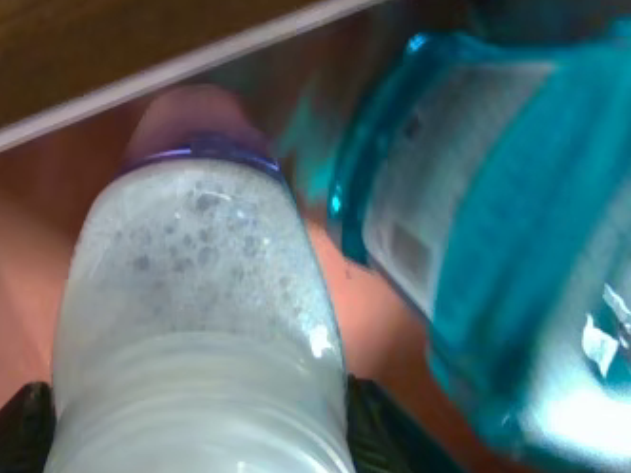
what is distance of pixel [248, 107] to the camera
Report lengths in mm.
214 mm

For pixel [160, 270] and pixel [430, 12], whose distance to the camera is larger?
pixel [430, 12]

Pixel [192, 432] is how far from the camera, in mm?
71 mm

What's the depth to pixel [162, 16], in mm?
199 mm

